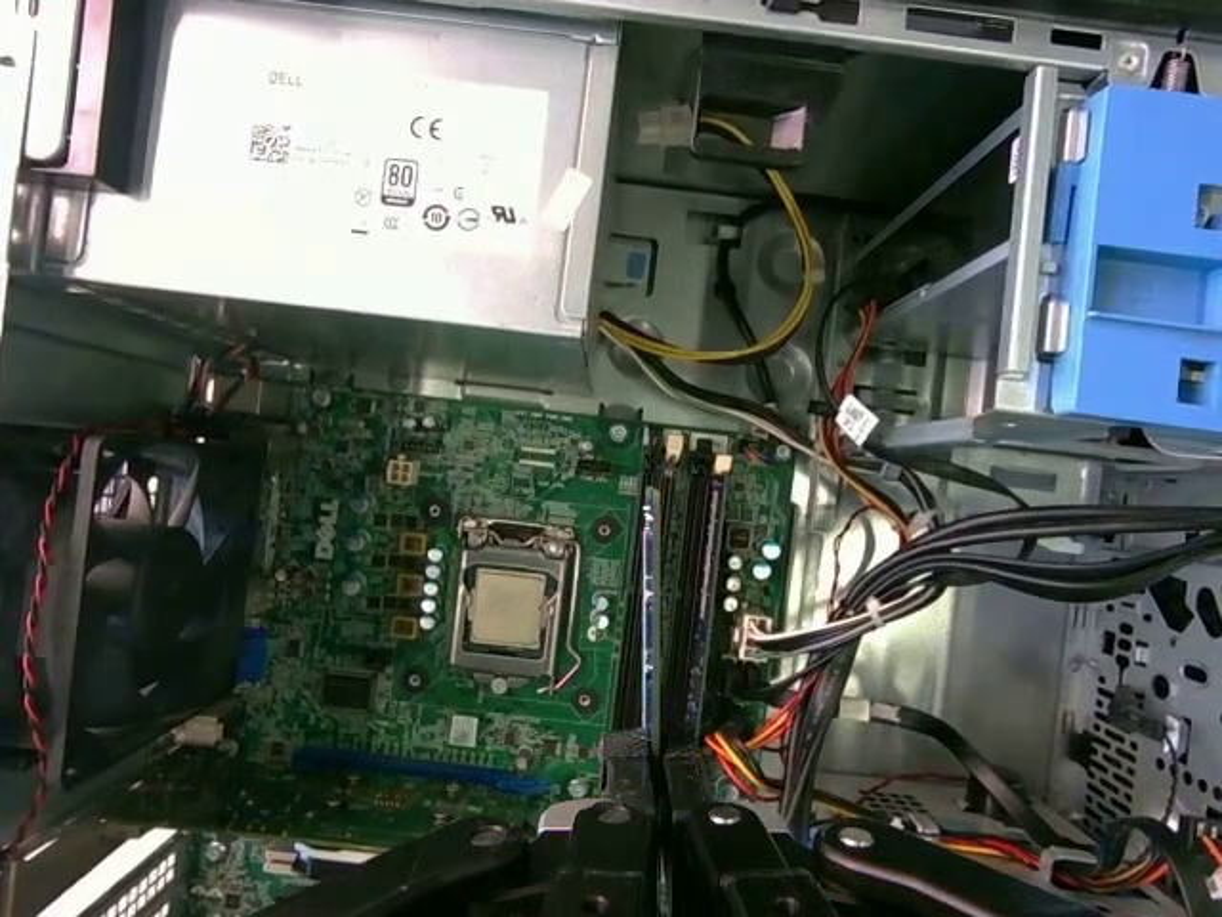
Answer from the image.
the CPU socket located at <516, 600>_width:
2.0 inches
